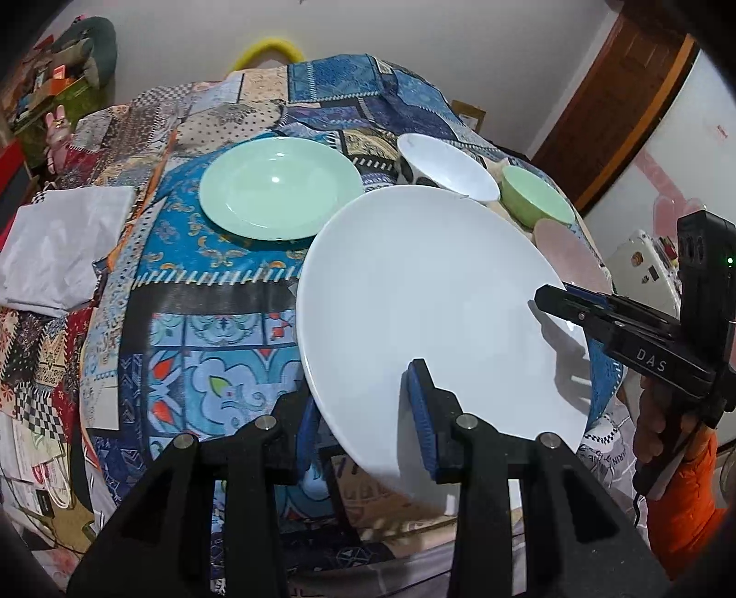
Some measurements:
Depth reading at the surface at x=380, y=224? about 14.7 centimeters
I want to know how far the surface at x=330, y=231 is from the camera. about 12.7 centimeters
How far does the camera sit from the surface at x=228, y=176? about 26.9 centimeters
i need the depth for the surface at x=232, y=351 about 19.1 centimeters
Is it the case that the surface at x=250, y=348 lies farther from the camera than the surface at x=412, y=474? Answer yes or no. yes
